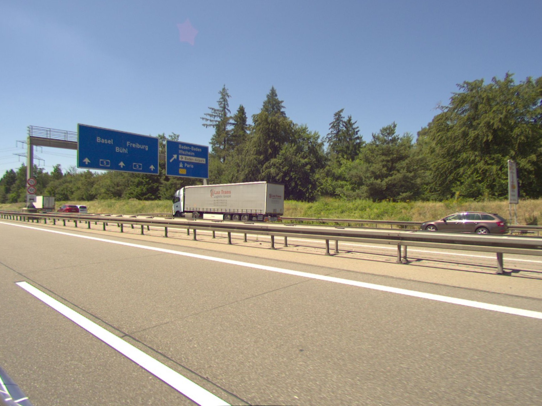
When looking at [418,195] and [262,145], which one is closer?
[418,195]

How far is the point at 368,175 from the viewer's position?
36.1 meters

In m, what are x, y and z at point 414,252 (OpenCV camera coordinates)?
(4.46, 1.48, 10.63)

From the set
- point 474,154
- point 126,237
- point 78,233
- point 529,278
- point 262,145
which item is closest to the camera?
point 529,278

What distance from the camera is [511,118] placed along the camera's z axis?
39289 millimetres

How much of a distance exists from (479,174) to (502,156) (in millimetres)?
3409

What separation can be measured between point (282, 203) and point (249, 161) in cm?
2846

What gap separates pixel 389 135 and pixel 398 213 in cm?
1258

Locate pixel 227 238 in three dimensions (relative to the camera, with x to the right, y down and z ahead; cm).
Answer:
(-186, 146, 1433)

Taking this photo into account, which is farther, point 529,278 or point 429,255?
point 429,255

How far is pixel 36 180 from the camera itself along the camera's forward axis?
104 ft

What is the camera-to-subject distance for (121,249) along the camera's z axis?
10.6 meters

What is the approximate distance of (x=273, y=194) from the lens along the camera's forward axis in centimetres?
3056

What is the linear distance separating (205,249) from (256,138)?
1977 inches

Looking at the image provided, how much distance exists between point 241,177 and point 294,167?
34.2ft

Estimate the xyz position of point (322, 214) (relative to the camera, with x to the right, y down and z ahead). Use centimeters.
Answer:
(528, 112, 3459)

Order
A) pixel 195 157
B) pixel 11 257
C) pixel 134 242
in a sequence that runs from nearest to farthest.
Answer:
pixel 11 257 → pixel 134 242 → pixel 195 157

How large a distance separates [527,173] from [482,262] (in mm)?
33755

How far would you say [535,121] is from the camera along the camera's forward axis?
3884cm

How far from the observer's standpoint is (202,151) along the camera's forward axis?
46487mm

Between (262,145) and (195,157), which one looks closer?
(195,157)

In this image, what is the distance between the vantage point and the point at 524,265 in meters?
7.91

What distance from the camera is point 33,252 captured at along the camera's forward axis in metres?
10.0
